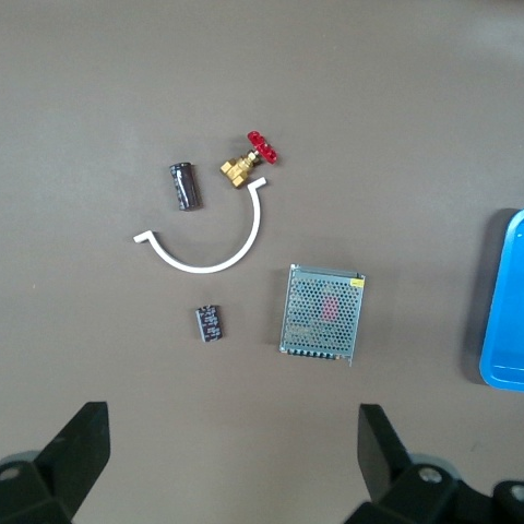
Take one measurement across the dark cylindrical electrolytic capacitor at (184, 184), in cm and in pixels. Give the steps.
True span ≈ 6.4 cm
Endpoints: (180, 163), (190, 209)
Span in the image = √((190 − 180)² + (209 − 163)²) = 47 px
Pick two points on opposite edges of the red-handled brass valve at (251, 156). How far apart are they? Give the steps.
True span ≈ 6.9 cm
Endpoints: (228, 178), (266, 143)
Span in the image = √((266 − 228)² + (178 − 143)²) = 52 px
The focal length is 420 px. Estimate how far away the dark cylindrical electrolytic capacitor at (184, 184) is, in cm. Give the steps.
Distance = focal length × true span ÷ span in the image = 420 × 6.4 ÷ 47 = 57.2 cm
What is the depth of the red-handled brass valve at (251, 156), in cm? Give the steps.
Distance = focal length × true span ÷ span in the image = 420 × 6.9 ÷ 52 = 55.7 cm
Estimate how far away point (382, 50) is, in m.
0.58
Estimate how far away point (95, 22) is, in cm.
57.1
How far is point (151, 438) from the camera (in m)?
0.64
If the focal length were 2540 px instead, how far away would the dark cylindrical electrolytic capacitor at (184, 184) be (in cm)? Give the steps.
Distance = focal length × true span ÷ span in the image = 2540 × 6.4 ÷ 47 = 345.9 cm
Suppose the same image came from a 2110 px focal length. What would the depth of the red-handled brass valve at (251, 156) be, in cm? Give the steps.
Distance = focal length × true span ÷ span in the image = 2110 × 6.9 ÷ 52 = 280.0 cm
